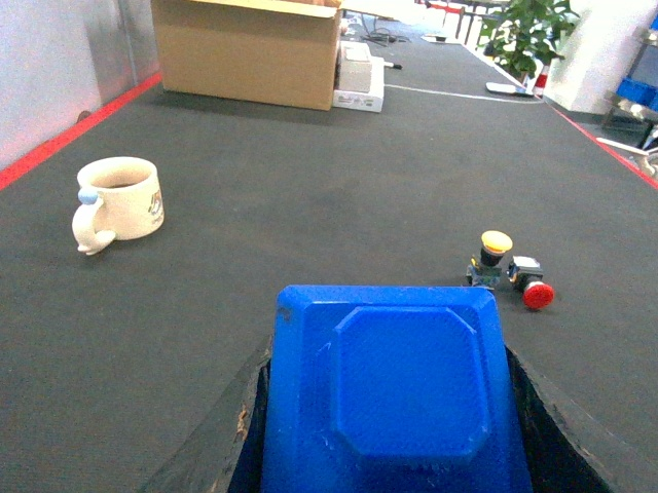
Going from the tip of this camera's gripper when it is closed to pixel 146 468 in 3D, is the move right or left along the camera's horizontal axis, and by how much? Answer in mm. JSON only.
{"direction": "left", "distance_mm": 169}

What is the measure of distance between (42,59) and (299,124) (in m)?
0.532

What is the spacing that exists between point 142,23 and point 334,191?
87.5 centimetres

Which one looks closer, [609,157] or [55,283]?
[55,283]

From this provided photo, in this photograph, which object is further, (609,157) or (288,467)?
(609,157)

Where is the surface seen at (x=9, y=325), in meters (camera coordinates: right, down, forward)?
(-0.355, 0.075, 0.446)

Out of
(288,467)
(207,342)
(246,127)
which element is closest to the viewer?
(288,467)

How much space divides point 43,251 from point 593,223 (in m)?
0.905

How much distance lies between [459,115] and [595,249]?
67.5 cm

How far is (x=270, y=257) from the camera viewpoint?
1.929ft

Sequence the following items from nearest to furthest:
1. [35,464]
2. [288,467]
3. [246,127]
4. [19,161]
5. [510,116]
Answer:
[288,467], [35,464], [19,161], [246,127], [510,116]

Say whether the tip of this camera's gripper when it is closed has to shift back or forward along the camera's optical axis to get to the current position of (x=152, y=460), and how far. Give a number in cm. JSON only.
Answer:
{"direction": "forward", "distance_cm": 25.0}

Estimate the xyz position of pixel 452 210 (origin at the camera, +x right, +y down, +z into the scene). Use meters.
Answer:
(0.208, -0.084, 0.763)

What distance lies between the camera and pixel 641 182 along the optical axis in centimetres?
97.4

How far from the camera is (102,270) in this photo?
0.527 metres

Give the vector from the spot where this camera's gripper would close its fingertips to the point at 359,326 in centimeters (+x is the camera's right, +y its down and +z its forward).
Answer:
(-0.5, -0.9, -2.2)

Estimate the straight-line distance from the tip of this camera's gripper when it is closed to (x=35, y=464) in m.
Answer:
0.380

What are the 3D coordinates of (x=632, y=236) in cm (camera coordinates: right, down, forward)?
(53.8, -3.5, 75.8)

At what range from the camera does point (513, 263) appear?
0.588 m

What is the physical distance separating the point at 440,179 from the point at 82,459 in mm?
753

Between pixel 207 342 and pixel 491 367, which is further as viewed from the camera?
pixel 207 342

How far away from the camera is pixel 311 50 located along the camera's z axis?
104.3 centimetres

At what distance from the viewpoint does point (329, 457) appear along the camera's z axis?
0.227ft

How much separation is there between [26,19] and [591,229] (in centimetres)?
109.8

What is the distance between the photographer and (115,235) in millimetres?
568

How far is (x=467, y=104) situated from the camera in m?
1.357

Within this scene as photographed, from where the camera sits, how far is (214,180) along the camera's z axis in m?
0.758
